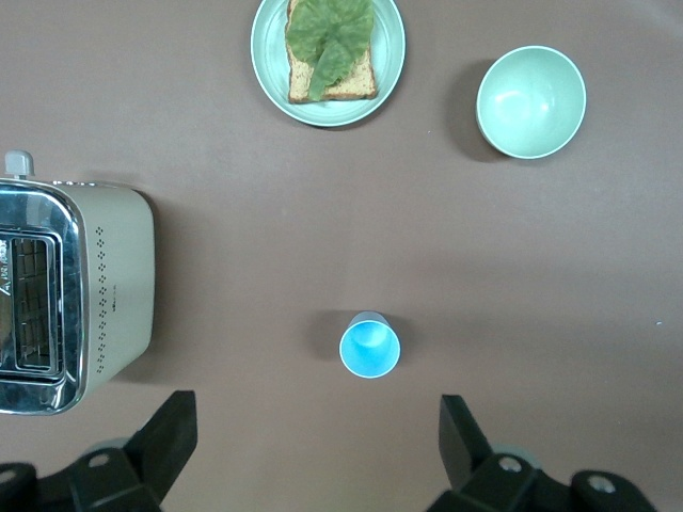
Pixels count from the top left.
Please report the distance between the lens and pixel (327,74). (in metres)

0.519 metres

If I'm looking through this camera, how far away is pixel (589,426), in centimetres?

62.8 centimetres

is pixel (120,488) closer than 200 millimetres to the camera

yes

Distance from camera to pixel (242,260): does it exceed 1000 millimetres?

no

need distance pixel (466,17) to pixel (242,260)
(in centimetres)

44.7 centimetres

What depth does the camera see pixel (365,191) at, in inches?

22.7 inches

